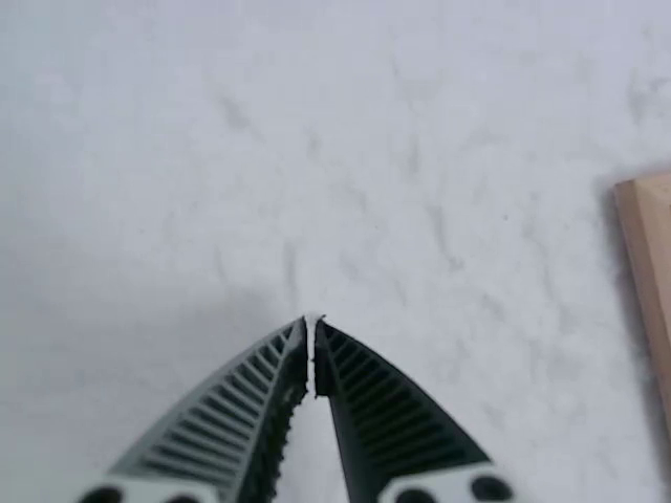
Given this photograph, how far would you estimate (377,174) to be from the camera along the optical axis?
13.7 centimetres

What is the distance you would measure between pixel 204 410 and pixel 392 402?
36mm

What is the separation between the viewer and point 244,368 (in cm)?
10.2

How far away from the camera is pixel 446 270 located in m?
0.138

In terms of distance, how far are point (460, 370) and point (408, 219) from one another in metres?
0.046

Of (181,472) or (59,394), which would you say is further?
(59,394)

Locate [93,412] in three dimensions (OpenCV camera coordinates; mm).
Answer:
(-66, 44, 131)

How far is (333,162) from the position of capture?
13.6cm

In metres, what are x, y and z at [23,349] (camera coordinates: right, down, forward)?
(-0.085, 0.026, 0.130)

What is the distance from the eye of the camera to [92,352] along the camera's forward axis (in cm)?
13.1

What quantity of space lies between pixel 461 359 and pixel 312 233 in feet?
0.187

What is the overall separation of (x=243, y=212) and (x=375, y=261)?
4.0 cm

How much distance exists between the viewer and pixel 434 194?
0.138m

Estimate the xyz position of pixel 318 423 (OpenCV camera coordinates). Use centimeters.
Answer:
(-0.5, 4.9, 13.5)

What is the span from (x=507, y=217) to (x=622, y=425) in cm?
7.1

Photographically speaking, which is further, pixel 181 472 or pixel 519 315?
pixel 519 315

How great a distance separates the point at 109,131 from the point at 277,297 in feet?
0.214

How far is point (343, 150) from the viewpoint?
13.6cm

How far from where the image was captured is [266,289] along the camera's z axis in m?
0.134

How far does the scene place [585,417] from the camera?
14.0 cm

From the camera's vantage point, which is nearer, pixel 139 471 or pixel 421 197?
pixel 139 471
